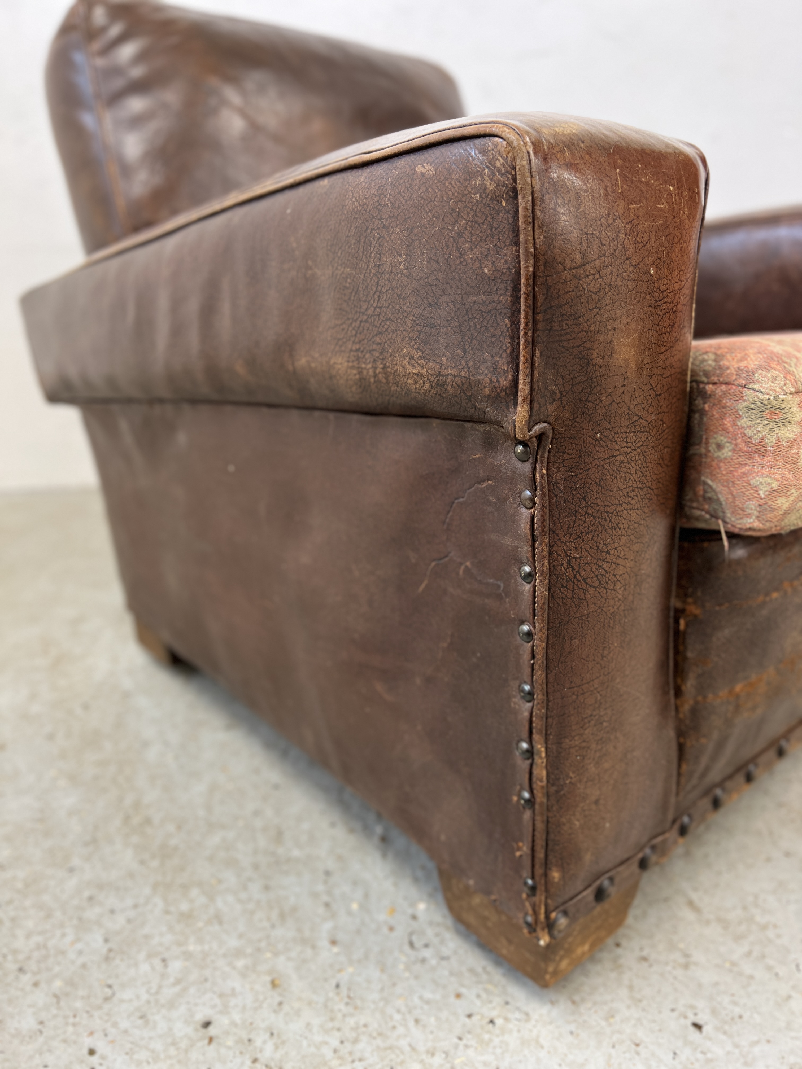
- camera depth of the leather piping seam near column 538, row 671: 21.1 inches
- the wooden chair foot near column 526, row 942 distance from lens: 24.2 inches
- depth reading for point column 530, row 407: 19.0 inches
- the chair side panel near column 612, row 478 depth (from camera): 21.0 inches
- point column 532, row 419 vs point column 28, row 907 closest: point column 532, row 419
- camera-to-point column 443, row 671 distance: 23.9 inches
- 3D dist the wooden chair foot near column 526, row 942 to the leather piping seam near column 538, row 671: 8.4 inches
